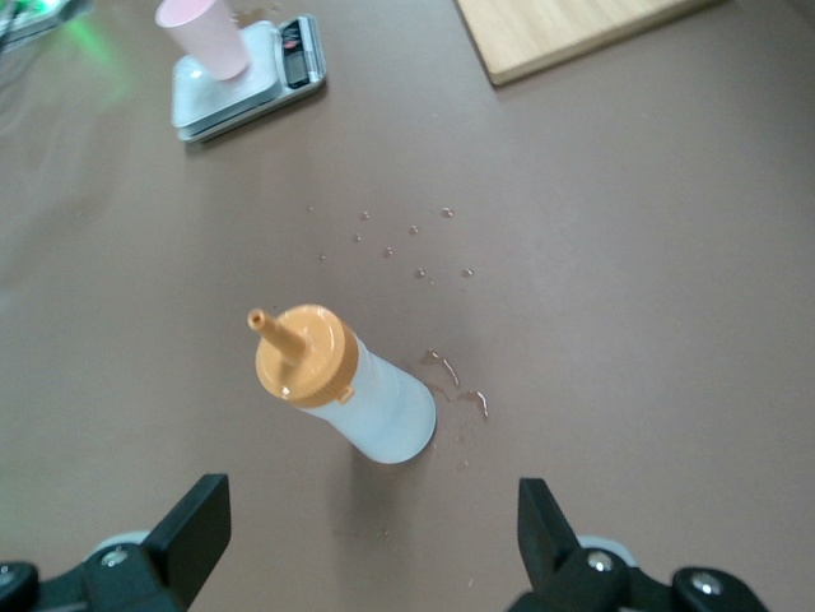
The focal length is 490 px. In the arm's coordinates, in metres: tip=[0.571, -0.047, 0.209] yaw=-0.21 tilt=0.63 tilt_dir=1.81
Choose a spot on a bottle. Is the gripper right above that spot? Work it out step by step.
Bottle: pixel (312, 362)
Spot straight below the gripper: (486, 514)
Gap right in the image ≈ -0.057 m
Gap up in the image ≈ 0.068 m
Image right, in the arm's axes = (cos(yaw), sin(yaw)) = (cos(-0.21), sin(-0.21)) = (0.978, -0.208)
Image up, in the arm's axes = (-sin(yaw), cos(yaw)) = (0.208, 0.978)
Move = gap right * image right + gap up * image up = -0.057 * (0.978, -0.208) + 0.068 * (0.208, 0.978) = (-0.042, 0.078) m
Target = tip + move = (0.571, -0.047) + (-0.042, 0.078) = (0.529, 0.031) m
Distance to move = sqrt((-0.042)^2 + 0.078^2) = 0.089 m
Lined up (within 0.02 m)? 0.089 >= 0.02, so no
